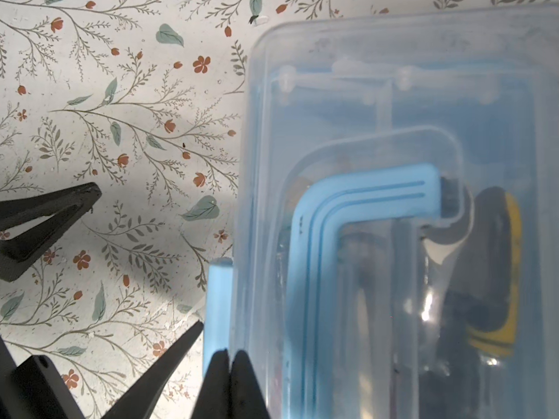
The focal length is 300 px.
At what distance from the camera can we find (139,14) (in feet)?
0.89

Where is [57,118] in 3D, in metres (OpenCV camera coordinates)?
(-0.222, -0.085, 0.264)

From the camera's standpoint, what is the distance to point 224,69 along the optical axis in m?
0.26

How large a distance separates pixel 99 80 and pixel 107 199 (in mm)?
112

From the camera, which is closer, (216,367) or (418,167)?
(216,367)

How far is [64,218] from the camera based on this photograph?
16.2cm

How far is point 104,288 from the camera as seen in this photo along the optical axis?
0.25 meters

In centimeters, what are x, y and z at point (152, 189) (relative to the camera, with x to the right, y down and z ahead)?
(-11.5, -1.7, 25.4)

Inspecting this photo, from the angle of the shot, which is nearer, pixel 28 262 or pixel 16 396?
pixel 16 396

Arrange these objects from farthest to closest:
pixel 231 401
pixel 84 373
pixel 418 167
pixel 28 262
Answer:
pixel 84 373 > pixel 28 262 > pixel 418 167 > pixel 231 401

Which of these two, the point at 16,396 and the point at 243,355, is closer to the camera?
the point at 243,355

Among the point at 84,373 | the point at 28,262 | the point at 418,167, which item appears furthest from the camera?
the point at 84,373

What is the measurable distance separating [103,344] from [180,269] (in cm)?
9.2

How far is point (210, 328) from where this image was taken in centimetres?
13.3

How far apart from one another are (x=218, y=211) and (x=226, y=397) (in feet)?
0.61

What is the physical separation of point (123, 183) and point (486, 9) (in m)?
0.32

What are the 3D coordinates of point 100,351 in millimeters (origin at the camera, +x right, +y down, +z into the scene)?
(-155, 116, 242)

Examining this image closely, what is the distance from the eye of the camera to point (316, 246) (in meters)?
0.12

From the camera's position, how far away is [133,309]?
245mm

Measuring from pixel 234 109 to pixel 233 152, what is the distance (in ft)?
0.12

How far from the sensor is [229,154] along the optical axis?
25.3cm

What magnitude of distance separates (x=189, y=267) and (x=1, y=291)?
0.19 m

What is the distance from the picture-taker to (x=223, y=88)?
0.849 ft
